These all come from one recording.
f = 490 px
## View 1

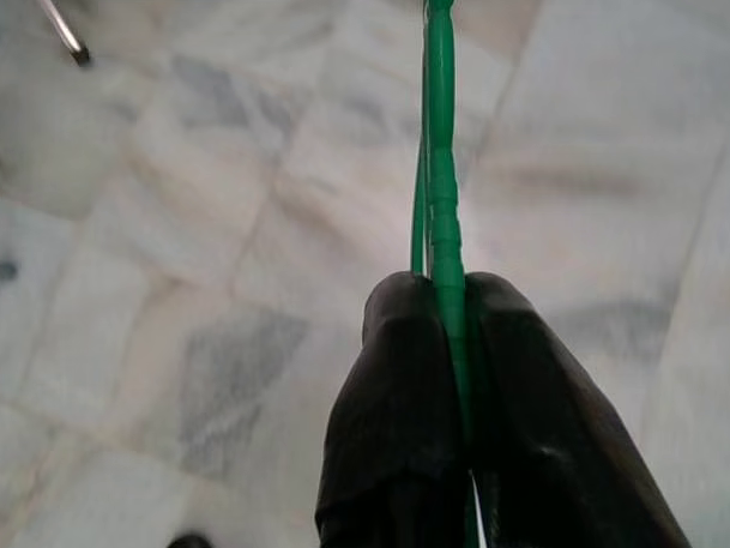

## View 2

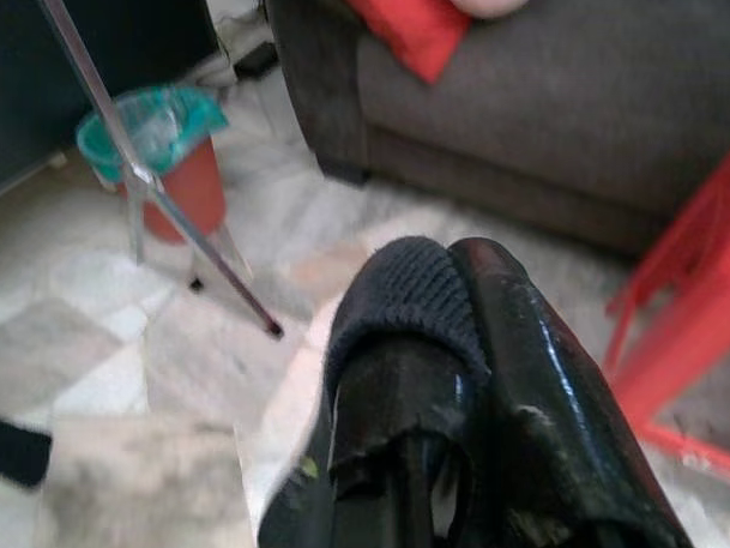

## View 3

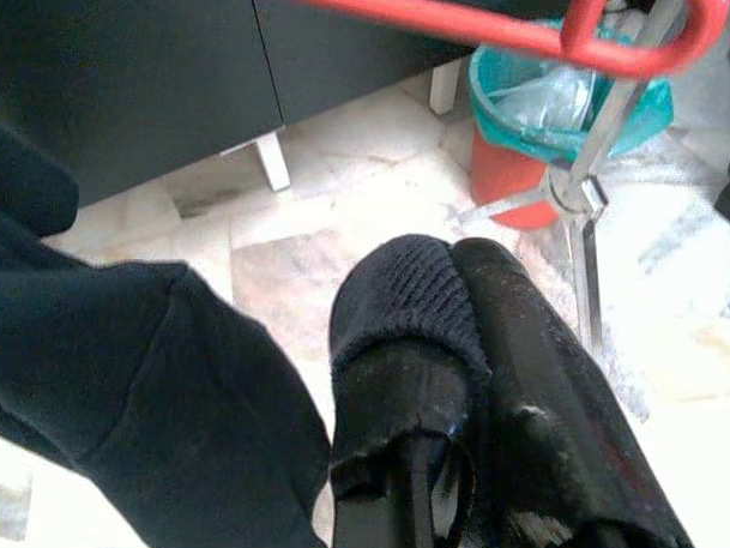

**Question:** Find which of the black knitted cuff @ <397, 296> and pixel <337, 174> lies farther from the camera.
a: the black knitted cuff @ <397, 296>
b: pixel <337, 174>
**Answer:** b

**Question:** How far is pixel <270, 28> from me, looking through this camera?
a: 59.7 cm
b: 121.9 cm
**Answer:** a

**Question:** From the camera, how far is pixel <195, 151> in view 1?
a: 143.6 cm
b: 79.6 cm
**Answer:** b

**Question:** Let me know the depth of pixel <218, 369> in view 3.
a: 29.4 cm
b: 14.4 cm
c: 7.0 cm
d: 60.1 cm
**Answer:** b

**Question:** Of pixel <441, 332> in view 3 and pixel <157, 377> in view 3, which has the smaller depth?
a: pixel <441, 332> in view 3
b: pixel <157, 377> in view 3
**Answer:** a

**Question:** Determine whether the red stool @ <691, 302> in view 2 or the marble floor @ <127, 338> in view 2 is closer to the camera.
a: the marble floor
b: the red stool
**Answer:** b

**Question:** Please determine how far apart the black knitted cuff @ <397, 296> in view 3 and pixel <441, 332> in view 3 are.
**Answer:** 0.8 cm

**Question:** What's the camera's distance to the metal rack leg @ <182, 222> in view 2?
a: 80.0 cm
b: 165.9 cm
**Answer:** a

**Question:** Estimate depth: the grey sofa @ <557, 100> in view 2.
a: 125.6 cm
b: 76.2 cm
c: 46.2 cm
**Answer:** b

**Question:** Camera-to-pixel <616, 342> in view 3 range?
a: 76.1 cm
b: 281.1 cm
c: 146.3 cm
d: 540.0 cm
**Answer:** a

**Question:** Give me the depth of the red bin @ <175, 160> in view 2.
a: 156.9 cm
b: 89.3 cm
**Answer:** b

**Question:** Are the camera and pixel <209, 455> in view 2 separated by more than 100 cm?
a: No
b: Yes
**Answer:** a

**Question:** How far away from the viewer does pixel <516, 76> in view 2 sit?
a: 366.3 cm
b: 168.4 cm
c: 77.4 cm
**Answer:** c

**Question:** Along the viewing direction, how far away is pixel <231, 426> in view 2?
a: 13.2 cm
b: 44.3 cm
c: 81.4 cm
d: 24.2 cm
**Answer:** c

